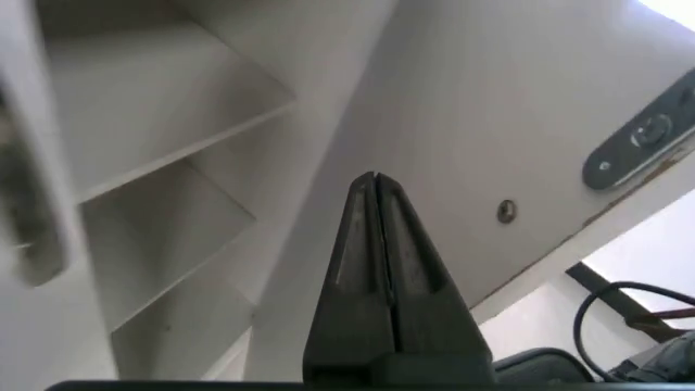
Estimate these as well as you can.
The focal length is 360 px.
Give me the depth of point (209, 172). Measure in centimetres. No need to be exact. 36 centimeters
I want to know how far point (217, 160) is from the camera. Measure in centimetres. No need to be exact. 36 centimeters
